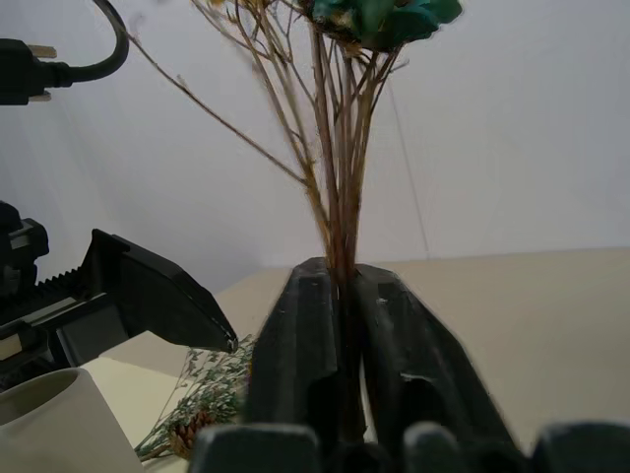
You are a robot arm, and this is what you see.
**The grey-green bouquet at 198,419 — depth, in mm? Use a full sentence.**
The grey-green bouquet at 198,419 lies at roughly 329 mm from the camera.

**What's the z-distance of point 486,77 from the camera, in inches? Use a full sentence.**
In camera coordinates, point 486,77 has a depth of 20.0 in.

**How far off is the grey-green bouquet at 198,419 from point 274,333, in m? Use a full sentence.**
A straight line from point 274,333 to the grey-green bouquet at 198,419 would be 0.311 m long.

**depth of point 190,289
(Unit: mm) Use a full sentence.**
The camera is separated from point 190,289 by 130 mm.

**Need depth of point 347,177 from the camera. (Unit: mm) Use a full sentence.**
Along the camera's viewing axis, point 347,177 is 85 mm out.

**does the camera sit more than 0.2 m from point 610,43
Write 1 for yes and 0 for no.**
1

